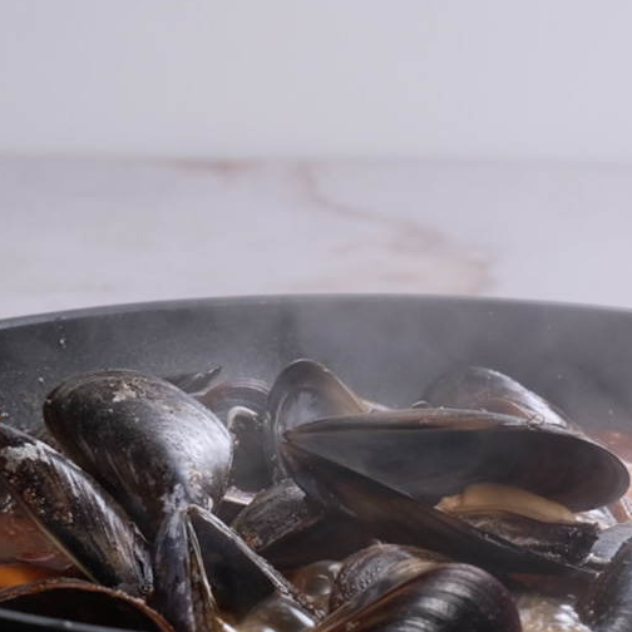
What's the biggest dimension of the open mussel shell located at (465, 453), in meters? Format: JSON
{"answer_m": 0.072}
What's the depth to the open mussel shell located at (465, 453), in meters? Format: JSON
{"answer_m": 0.451}
